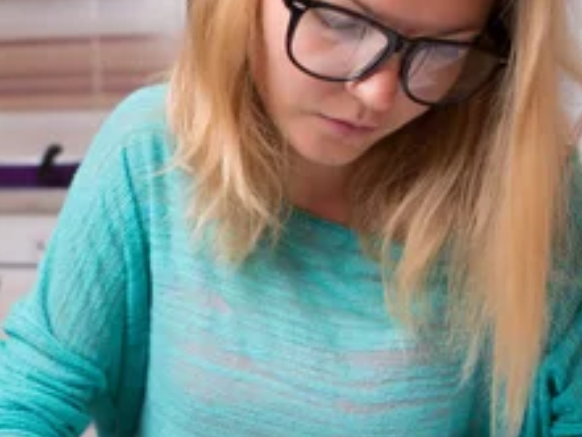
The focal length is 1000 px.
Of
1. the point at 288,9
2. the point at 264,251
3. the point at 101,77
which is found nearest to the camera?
the point at 288,9

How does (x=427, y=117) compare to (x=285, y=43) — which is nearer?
(x=285, y=43)

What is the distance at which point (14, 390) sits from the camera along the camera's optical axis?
0.86m

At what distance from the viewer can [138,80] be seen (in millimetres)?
2876

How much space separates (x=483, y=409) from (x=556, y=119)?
0.89ft

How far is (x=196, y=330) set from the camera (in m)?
0.92

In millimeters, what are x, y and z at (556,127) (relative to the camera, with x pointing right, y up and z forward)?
(218, 75, 888)

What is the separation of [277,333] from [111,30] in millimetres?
2089

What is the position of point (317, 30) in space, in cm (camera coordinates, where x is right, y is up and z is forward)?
(2, 14, 78)

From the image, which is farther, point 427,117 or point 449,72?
point 427,117

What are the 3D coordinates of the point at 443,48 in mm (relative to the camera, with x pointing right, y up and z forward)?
(112, 127, 788)

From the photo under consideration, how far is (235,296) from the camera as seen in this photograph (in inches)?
36.1

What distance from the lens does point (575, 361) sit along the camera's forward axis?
0.89 metres

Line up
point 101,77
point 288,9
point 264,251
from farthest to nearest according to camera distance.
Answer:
point 101,77
point 264,251
point 288,9

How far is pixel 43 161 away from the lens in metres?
2.49

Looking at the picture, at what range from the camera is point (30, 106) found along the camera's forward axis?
2854mm

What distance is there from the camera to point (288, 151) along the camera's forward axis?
0.93 m

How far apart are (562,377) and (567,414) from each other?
3cm

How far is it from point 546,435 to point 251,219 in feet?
1.08

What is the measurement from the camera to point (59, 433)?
88 centimetres

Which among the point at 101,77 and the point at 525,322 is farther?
the point at 101,77

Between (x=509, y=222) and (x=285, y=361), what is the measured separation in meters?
0.22

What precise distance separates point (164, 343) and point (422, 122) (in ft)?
1.05
